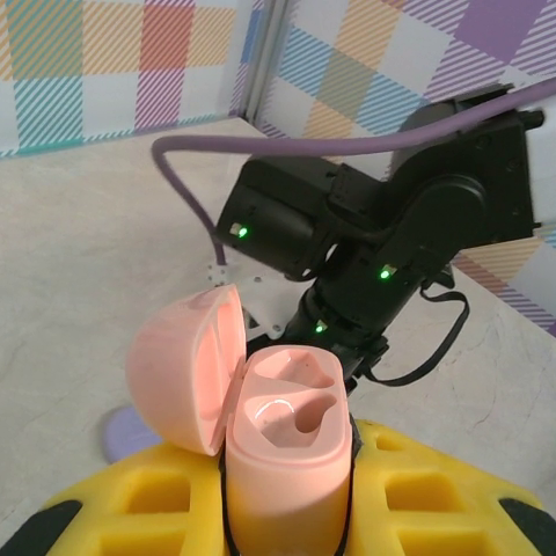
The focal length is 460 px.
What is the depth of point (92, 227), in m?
0.50
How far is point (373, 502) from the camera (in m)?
0.06
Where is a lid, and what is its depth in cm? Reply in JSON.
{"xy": [188, 353], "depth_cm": 6.5}
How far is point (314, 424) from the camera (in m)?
0.08
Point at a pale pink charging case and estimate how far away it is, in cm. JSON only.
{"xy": [277, 405], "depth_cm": 7.8}
